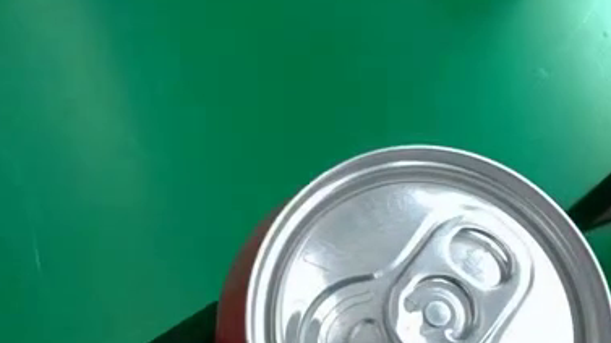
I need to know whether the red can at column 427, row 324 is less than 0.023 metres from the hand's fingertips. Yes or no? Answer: no
